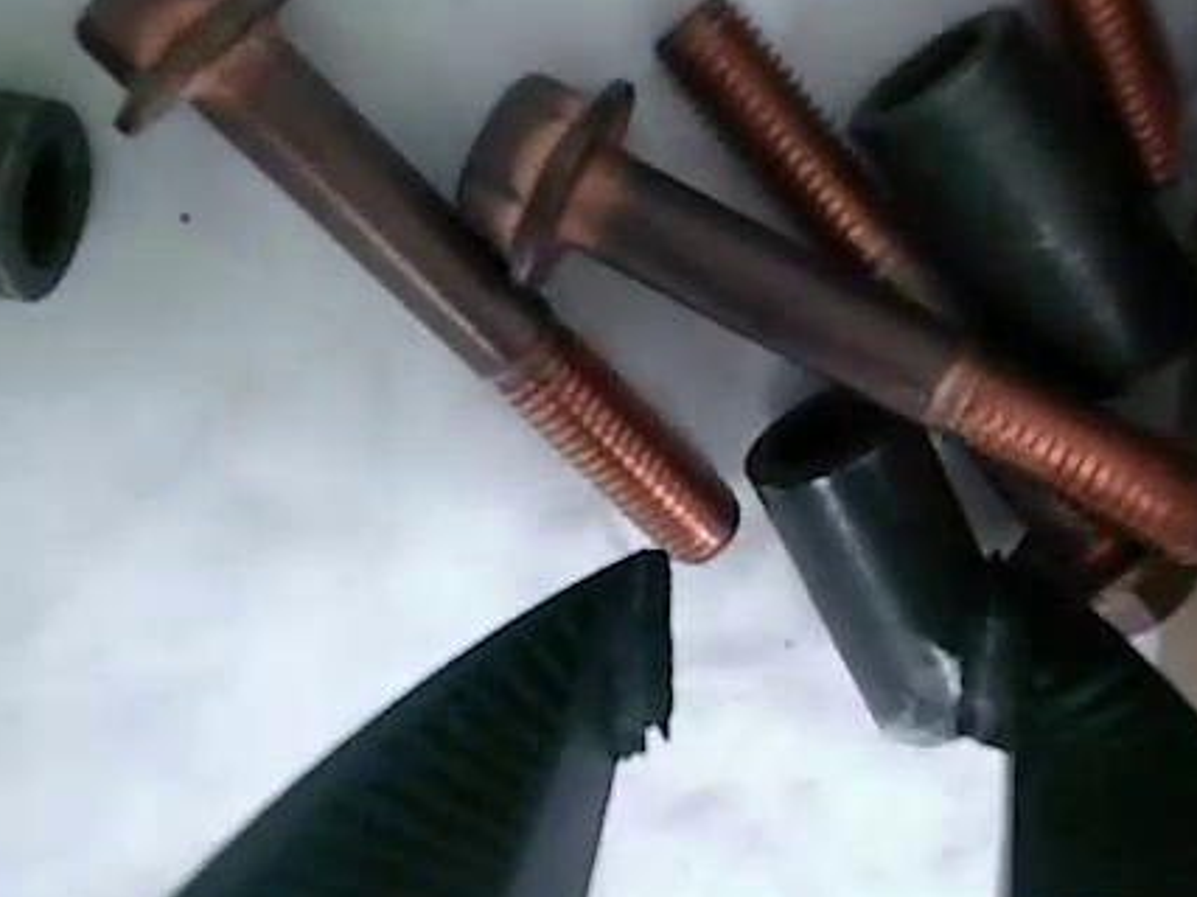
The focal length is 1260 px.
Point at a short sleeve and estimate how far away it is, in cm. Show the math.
Position in the image: (884, 545)
Edges: (820, 612), (972, 534)
Apparent span = √((972 - 820)² + (612 - 534)²) = 171 px
Real span ≈ 2.0 cm
Distance = focal length · real span / apparent span = 1260 · 2.0 / 171 = 14.7 cm
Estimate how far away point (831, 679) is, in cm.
16.7
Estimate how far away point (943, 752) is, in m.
0.17
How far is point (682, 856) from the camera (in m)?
0.17
